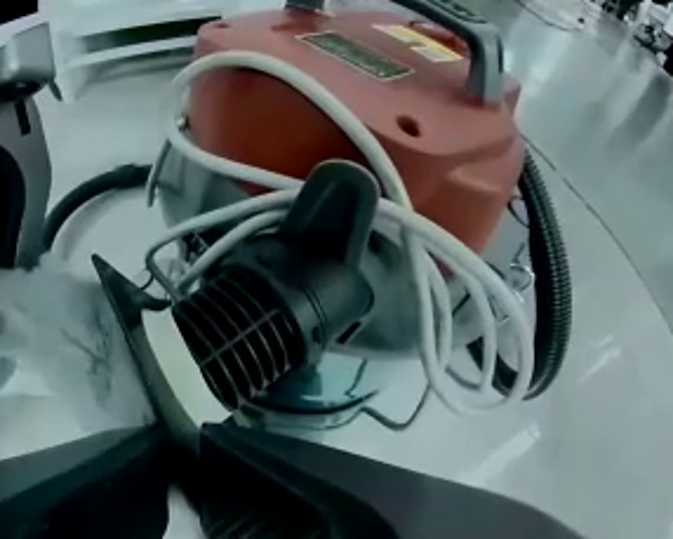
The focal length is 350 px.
| 3D dist pixel (481, 481) to the red vacuum cleaner located at (391, 132) | 0.56 m |
| depth reading for the red vacuum cleaner located at (391, 132) | 0.14 m |
| pixel (469, 201) z-depth | 0.18 m |
| pixel (481, 481) depth (from camera) | 0.52 m |
| pixel (267, 288) camera distance | 0.14 m |
| pixel (278, 325) or pixel (104, 205) farther away | pixel (104, 205) |
| pixel (212, 121) camera depth | 0.17 m |
| Distance (pixel (278, 325), pixel (212, 121)) | 0.11 m |
